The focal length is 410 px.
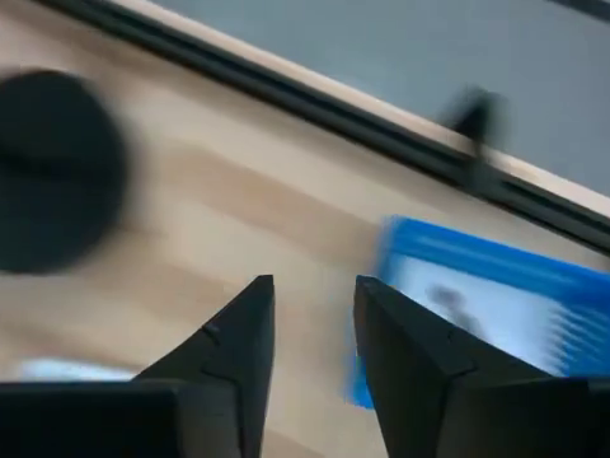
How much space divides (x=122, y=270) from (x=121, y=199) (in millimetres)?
52

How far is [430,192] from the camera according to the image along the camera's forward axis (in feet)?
1.052

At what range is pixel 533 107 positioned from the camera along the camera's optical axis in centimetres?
115.6

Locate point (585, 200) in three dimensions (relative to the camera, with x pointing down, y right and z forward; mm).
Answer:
(-21, 205, 311)

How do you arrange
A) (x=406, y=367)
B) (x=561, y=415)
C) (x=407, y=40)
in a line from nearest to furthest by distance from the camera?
(x=561, y=415)
(x=406, y=367)
(x=407, y=40)

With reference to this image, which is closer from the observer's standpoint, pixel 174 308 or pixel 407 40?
pixel 174 308

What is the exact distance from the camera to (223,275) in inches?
11.64

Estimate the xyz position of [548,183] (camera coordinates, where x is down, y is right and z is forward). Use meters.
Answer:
(-0.033, 0.178, 0.311)

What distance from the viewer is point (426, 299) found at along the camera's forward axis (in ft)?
0.993

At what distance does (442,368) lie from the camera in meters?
0.064

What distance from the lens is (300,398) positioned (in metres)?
0.286

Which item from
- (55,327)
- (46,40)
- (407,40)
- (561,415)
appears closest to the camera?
(561,415)

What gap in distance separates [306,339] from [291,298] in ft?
0.099

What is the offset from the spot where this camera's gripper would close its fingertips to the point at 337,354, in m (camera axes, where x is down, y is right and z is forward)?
(0.070, 0.018, 0.184)

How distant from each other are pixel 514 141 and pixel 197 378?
49.21 inches

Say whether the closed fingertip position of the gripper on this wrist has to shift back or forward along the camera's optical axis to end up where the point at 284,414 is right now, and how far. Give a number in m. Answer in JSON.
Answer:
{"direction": "forward", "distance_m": 0.173}

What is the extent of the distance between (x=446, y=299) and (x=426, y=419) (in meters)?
0.249

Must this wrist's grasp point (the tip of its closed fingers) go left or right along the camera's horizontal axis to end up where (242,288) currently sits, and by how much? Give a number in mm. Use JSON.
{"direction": "left", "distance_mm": 50}

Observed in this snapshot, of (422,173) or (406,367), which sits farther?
(422,173)

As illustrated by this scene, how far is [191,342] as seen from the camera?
2.71 inches

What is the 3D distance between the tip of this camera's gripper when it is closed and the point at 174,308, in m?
0.207

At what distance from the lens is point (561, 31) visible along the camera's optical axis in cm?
121.7

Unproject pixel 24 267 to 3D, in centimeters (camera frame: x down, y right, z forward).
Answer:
(2.6, -18.5, 26.2)

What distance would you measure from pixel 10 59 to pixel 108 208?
0.151 m

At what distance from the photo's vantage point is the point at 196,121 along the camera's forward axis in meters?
0.314

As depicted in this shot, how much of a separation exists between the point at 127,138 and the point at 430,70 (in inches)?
40.63

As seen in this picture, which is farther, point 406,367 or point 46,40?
point 46,40
